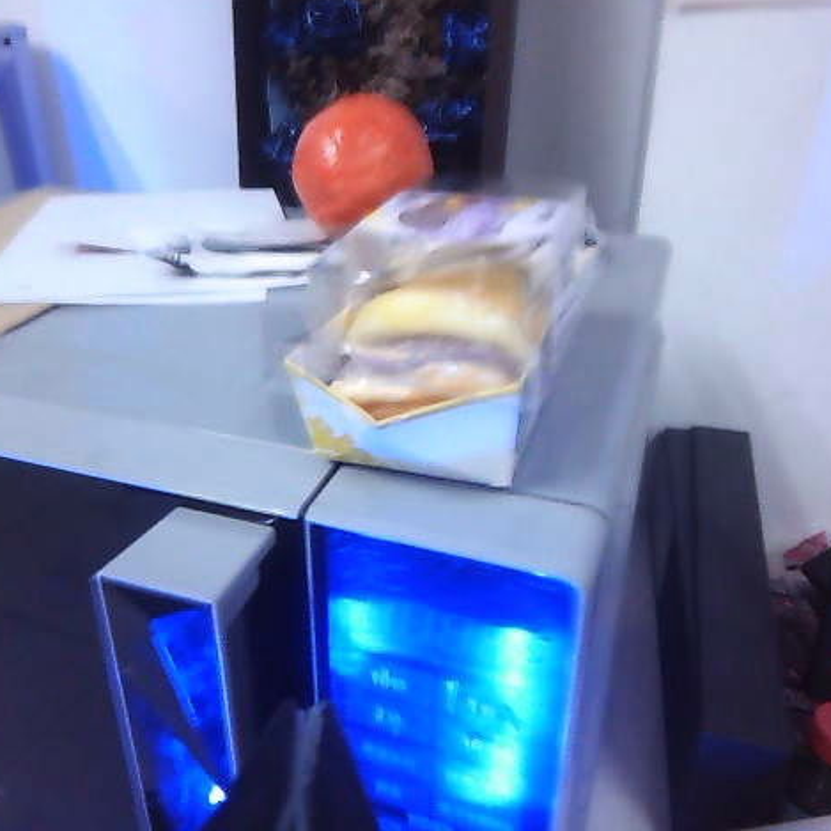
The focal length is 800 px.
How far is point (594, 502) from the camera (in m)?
0.225
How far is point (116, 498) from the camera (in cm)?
24.7
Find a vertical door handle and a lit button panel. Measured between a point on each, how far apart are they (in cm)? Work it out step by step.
Vertical door handle: pixel (186, 663), depth ≈ 21.3 cm
Lit button panel: pixel (447, 709), depth ≈ 23.4 cm
Gap across the image ≈ 7.3 cm
Depth gap = 23.4 - 21.3 = 2.1 cm
Distance = √(gap across the image² + depth gap²) = √(7.3² + 2.1²) = 7.6 cm
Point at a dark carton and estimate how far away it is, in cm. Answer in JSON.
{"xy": [372, 68], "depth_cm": 65.3}
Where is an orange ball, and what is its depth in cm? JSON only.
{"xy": [364, 156], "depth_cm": 42.0}
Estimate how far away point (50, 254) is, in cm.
42.3
